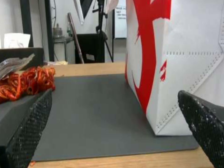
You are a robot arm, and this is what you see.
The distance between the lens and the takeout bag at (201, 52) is 21.3 cm.
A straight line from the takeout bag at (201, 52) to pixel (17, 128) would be 22.4 cm long.
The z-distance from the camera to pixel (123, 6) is 250.7 cm.
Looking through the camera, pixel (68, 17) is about 249.1 cm away.
